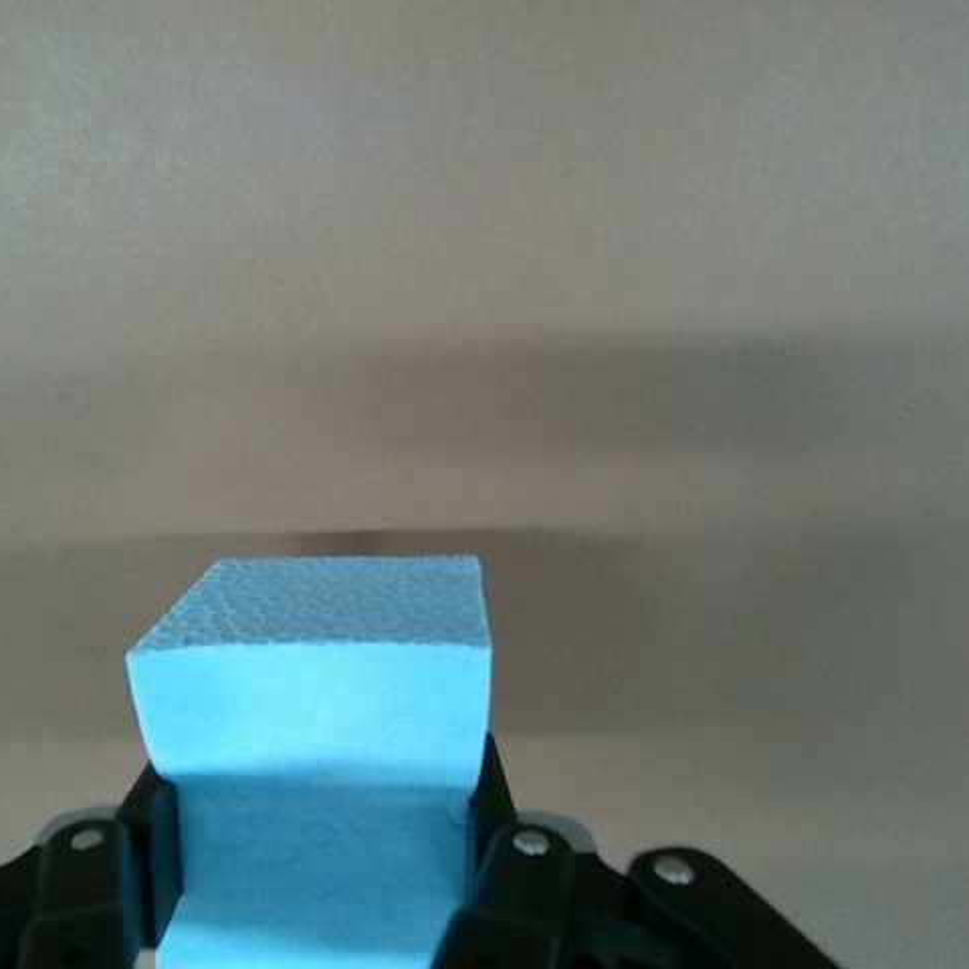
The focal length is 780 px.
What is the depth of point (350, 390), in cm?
21.4
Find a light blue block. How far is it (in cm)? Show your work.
Location: (311, 691)
Edges: (152, 763), (479, 763)
Size in the image = 479 − 152 = 327 px
Actual size ≈ 5.6 cm
Depth = focal length × actual size / size in the image = 780 × 5.6 / 327 = 13.4 cm
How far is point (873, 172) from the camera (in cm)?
19.4
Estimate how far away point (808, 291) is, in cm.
20.3
